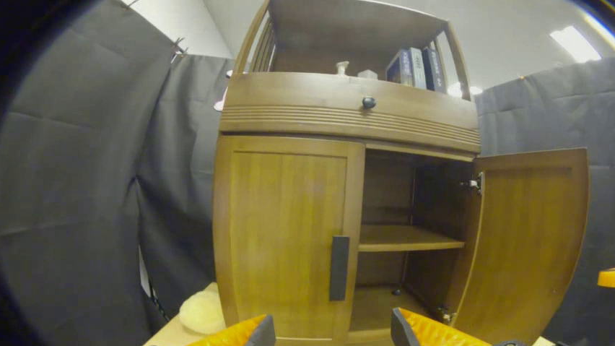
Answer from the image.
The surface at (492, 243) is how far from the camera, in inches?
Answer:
13.0
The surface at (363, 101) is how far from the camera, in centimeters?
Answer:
41.4
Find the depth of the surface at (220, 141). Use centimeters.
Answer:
41.9
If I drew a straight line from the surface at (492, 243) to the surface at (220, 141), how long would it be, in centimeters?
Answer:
58.6
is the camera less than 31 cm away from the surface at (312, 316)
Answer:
No.
